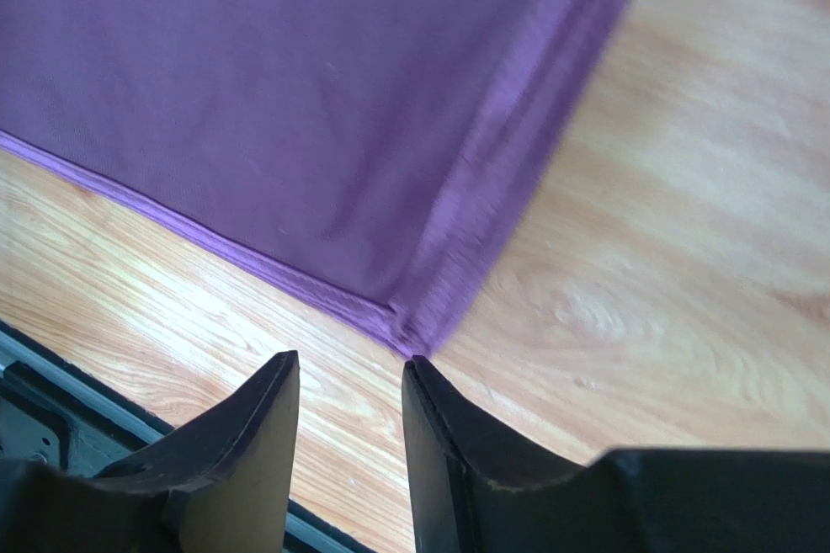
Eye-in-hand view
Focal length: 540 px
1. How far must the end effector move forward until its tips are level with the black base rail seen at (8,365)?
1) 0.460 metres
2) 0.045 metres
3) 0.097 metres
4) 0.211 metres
3
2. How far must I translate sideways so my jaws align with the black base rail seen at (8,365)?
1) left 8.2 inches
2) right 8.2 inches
1
